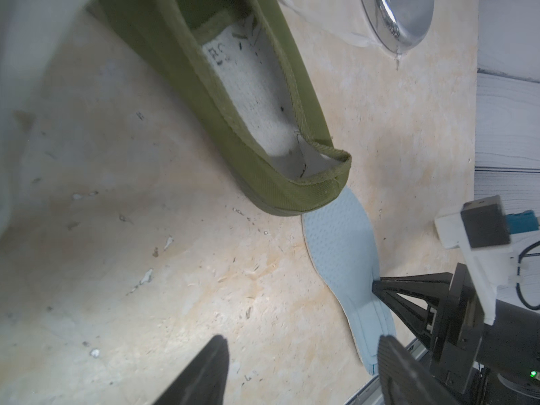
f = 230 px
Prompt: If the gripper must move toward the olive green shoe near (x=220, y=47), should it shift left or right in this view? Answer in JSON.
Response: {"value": "left"}

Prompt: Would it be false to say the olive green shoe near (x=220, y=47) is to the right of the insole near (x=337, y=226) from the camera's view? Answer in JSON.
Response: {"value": "yes"}

